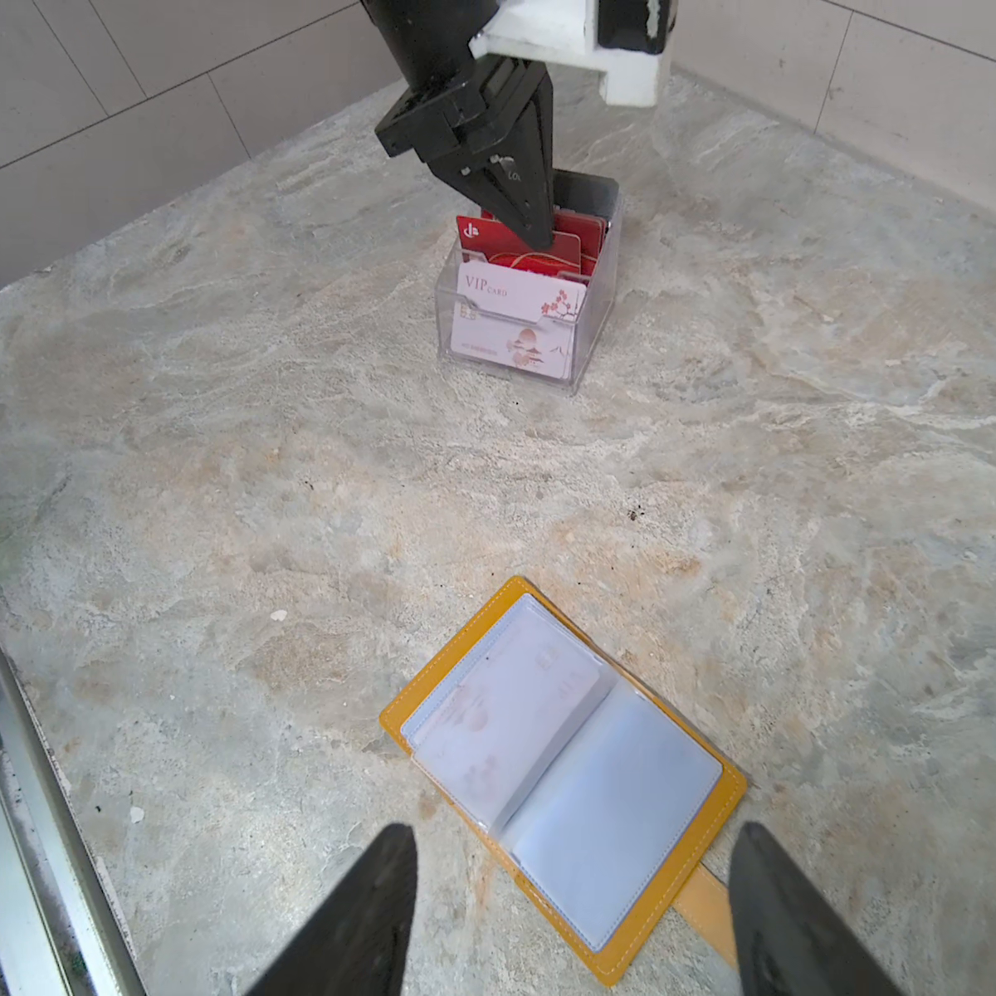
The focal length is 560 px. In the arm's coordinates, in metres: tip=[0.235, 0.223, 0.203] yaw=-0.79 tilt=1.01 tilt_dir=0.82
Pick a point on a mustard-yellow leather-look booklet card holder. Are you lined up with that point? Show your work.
Mustard-yellow leather-look booklet card holder: pixel (593, 790)
Going straight down, the gripper lands at: (579, 882)
Offset right in the picture ~ 0.007 m
Offset up in the picture ~ 0.035 m
Picture right, in the arm's axes = (cos(yaw), sin(yaw)) = (cos(-0.79), sin(-0.79)) = (0.704, -0.710)
Picture up, in the arm's axes = (-sin(yaw), cos(yaw)) = (0.710, 0.704)
Move = offset right * picture right + offset up * picture up = 0.007 * (0.704, -0.710) + 0.035 * (0.710, 0.704) = (0.030, 0.020) m
New position = tip + move = (0.235, 0.223) + (0.030, 0.020) = (0.265, 0.243) m
Distance to move = sqrt(0.030**2 + 0.020**2) = 0.036 m
Lined up (within 0.02 m)? 0.036 >= 0.02, so no
